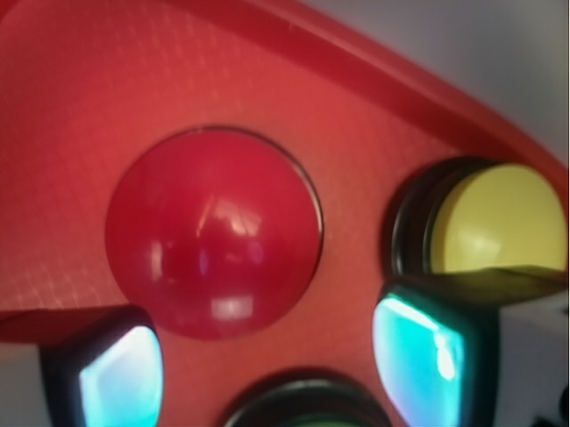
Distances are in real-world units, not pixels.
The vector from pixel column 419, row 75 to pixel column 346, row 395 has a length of 15 centimetres.
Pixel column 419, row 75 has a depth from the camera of 13 centimetres.
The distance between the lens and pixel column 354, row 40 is 12 centimetres.
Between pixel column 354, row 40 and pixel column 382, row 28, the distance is 3 centimetres.
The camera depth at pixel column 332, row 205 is 14 centimetres.
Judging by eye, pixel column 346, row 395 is 12 centimetres from the camera.
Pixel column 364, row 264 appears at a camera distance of 14 centimetres.
